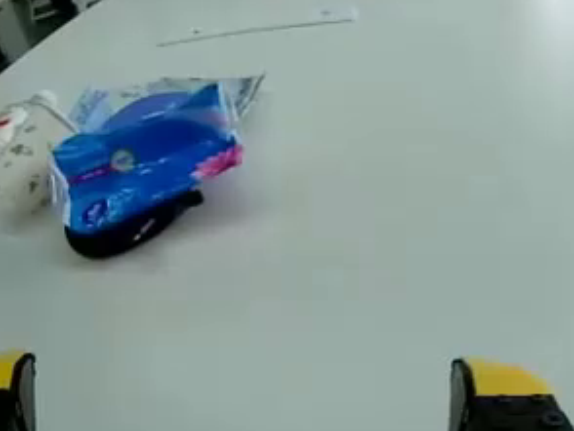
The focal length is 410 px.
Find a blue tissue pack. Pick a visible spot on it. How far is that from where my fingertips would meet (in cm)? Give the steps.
Where the fingertips would meet: at (270, 348), depth ≈ 12.8 cm
Blue tissue pack: at (168, 141), depth ≈ 29.0 cm
Ahead = object depth - fingertip depth = 29.0 - 12.8 = 16.2 cm
Right of the fingertips ≈ -5.9 cm
Down from the fingertips ≈ -8.4 cm
Distance = √(ahead² + right² + down²) = √(16.2² + (-5.9)² + (-8.4)²) = 19.2 cm
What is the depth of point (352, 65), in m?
0.406
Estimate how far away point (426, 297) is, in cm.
19.4
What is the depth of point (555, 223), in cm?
19.9
